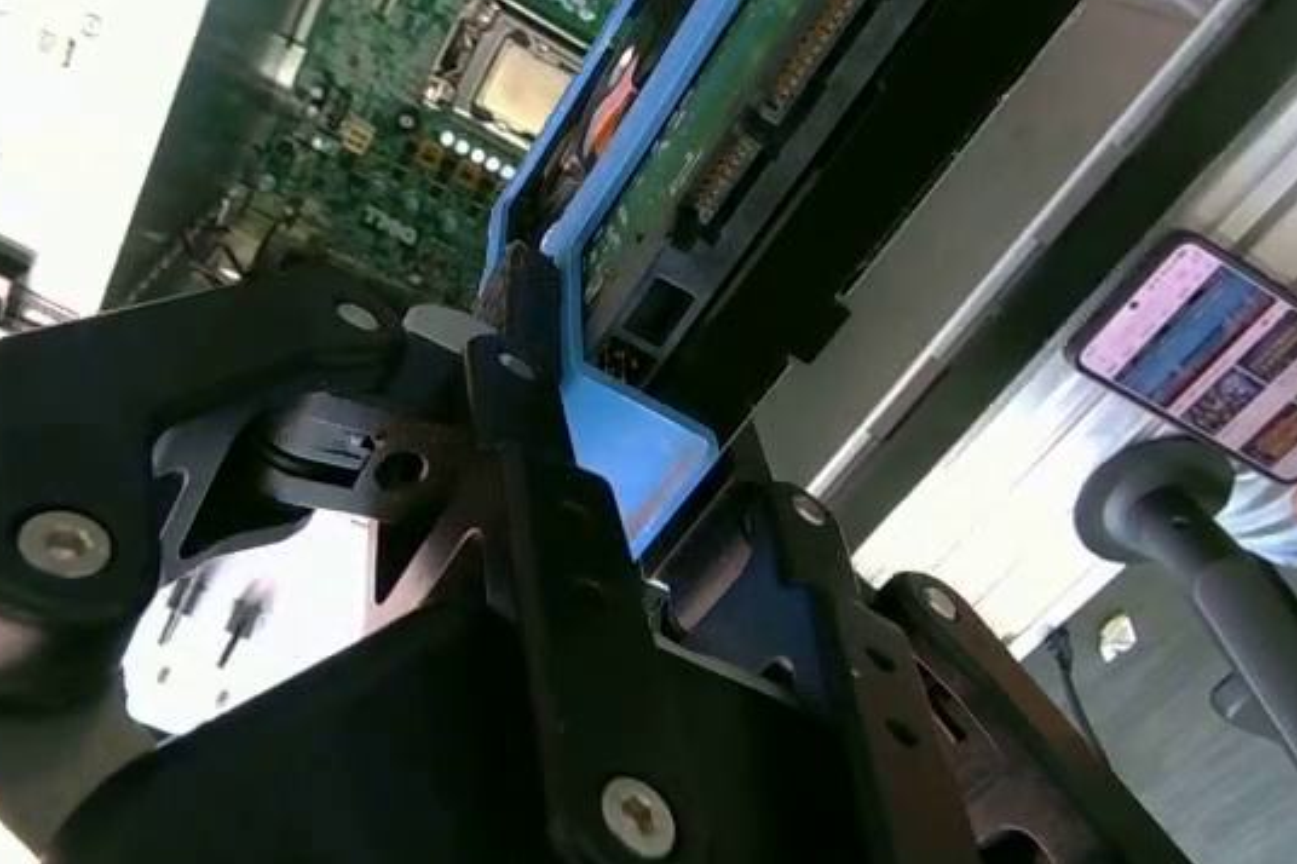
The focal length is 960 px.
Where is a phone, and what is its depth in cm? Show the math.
Pixel: (1198, 337)
Endpoints: (1181, 426), (1265, 279)
Span in pixels = √((1265 - 1181)² + (426 - 279)²) = 169 px
True span ≈ 8.0 cm
Depth = focal length · true span / span in pixels = 960 · 8.0 / 169 = 45.4 cm
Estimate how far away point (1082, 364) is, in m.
0.467
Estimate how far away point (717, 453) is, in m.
0.134
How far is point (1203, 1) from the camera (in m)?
0.252
